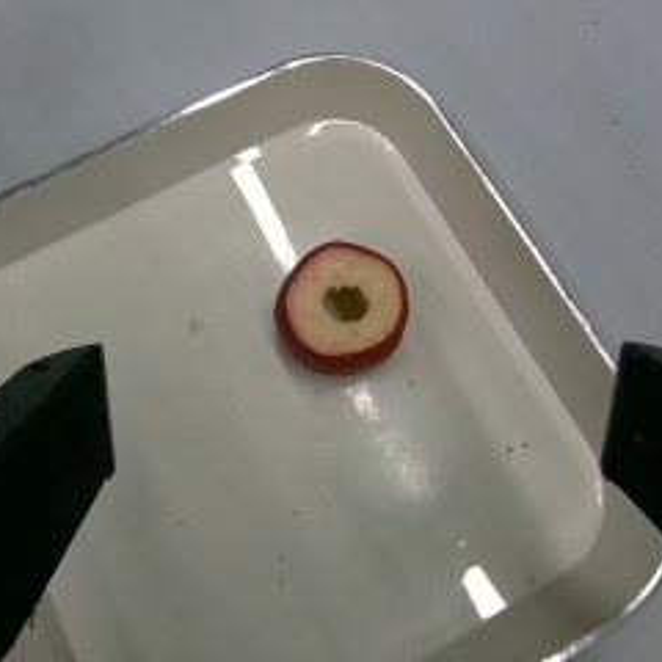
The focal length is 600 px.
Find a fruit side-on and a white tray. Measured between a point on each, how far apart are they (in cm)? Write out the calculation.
Fruit side-on: pixel (340, 304), depth ≈ 13.8 cm
White tray: pixel (373, 517), depth ≈ 14.2 cm
Offset in the image plane ≈ 5.1 cm
Depth offset = 14.2 − 13.8 = 0.4 cm
Total distance = √(offset in the image plane² + depth offset²) = √(5.1² + 0.4²) = 5.1 cm
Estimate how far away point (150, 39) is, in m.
0.180
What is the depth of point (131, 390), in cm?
15.0
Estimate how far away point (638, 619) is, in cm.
13.8
